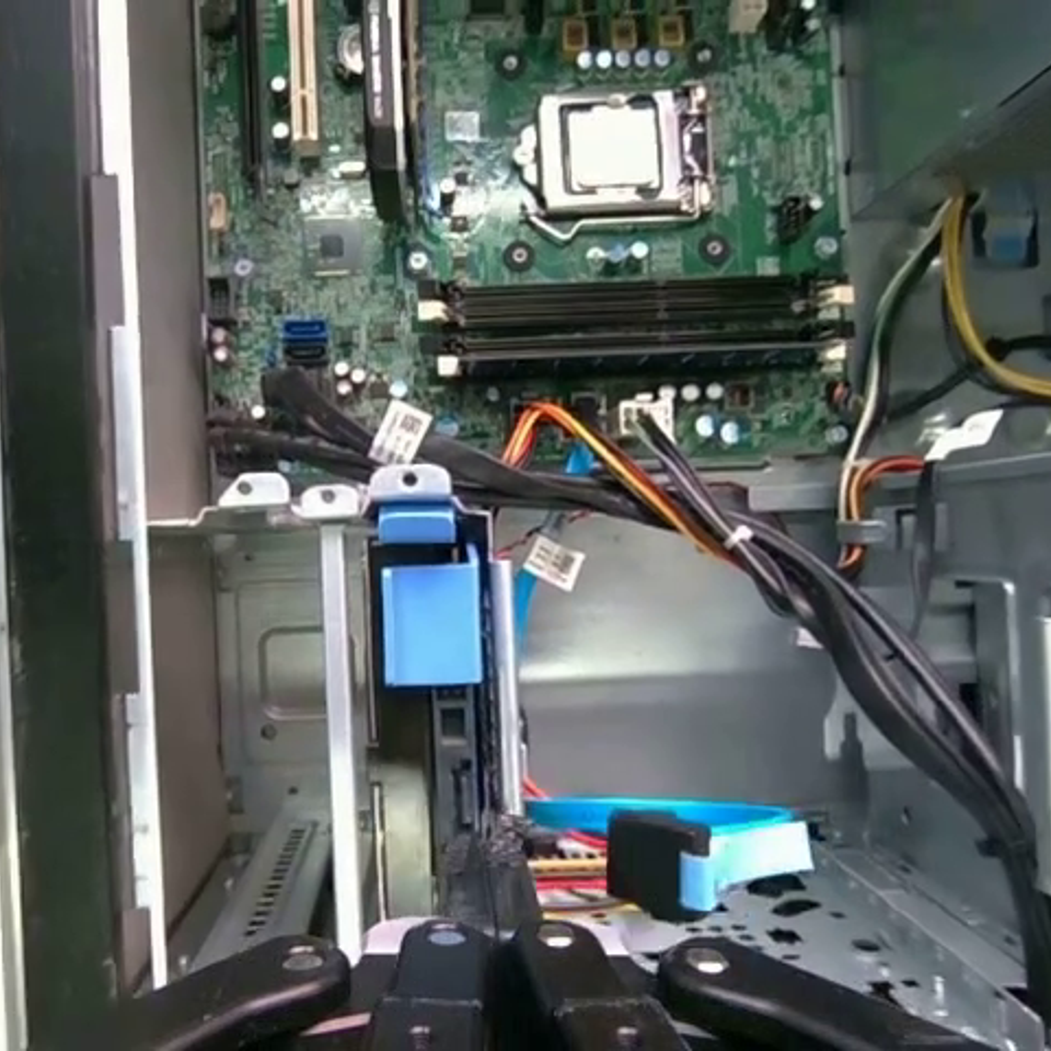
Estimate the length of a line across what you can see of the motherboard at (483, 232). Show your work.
Physical size ≈ 24.4 cm
Edge pixels: (204, 232), (841, 232)
Size in pixels = 841 - 204 = 637 px
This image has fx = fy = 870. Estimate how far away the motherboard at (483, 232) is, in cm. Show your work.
Distance from the camera = focal length · physical size / size in pixels = 870 · 24.4 / 637 = 33.3 cm
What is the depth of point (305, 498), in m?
0.188
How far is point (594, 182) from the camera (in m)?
0.326
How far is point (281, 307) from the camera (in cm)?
32.8
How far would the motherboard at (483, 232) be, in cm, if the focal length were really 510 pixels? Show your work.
Distance from the camera = focal length · physical size / size in pixels = 510 · 24.4 / 637 = 19.5 cm
